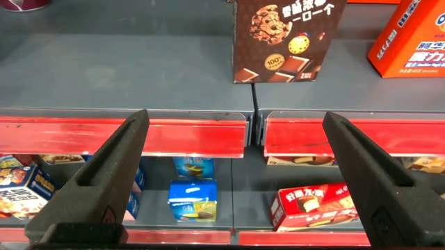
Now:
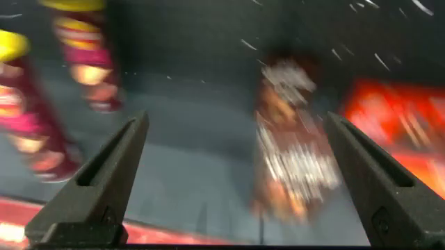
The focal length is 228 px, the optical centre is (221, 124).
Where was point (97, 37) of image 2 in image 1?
out of view
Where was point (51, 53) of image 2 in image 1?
out of view
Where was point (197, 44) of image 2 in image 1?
out of view
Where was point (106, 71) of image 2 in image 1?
out of view
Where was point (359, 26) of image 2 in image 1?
out of view
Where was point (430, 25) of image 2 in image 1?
out of view
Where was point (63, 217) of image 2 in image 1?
on the gripper
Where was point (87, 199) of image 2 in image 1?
on the gripper
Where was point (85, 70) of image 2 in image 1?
out of view
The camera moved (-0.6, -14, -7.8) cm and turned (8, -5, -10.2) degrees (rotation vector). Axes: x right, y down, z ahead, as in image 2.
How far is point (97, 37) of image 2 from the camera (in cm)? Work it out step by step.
Same point in image 1: out of view, so can't triangulate
Depth ≈ 40.2 cm
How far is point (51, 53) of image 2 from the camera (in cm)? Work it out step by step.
Same point in image 1: out of view, so can't triangulate
Depth ≈ 51.9 cm
